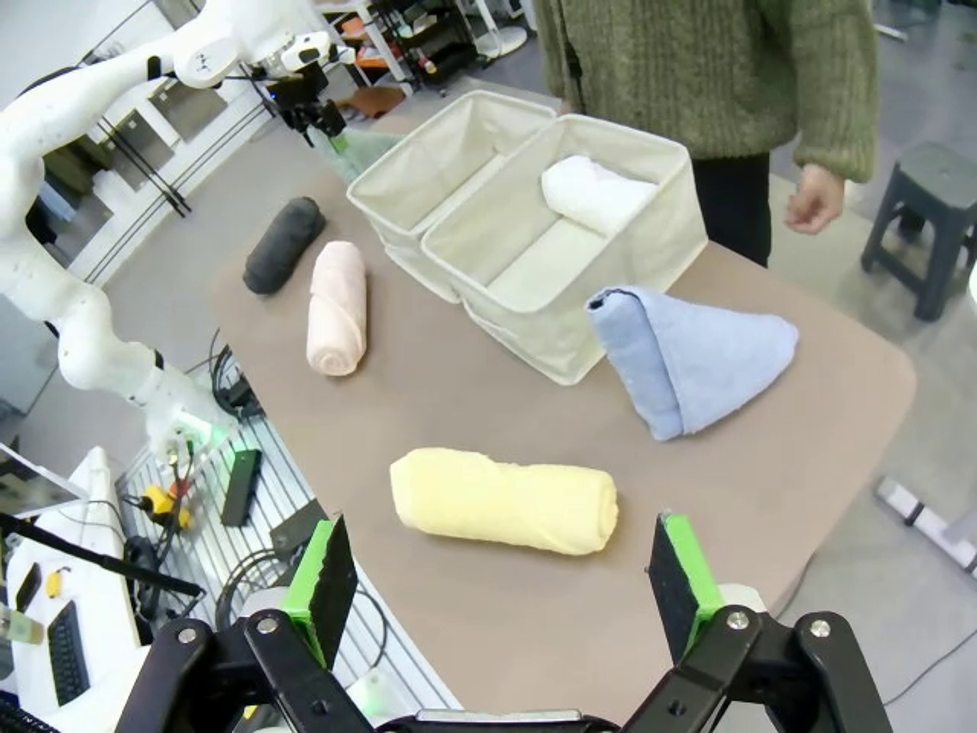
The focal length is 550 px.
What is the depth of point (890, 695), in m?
0.93
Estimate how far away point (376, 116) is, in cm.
308.8
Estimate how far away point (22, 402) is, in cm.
342.1
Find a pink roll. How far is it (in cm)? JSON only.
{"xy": [336, 304], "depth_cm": 76.8}
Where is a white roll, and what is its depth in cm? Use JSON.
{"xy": [597, 193], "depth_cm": 67.4}
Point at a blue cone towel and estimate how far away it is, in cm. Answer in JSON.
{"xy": [695, 359], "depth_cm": 48.2}
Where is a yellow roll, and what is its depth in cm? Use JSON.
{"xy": [503, 500], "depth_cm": 51.8}
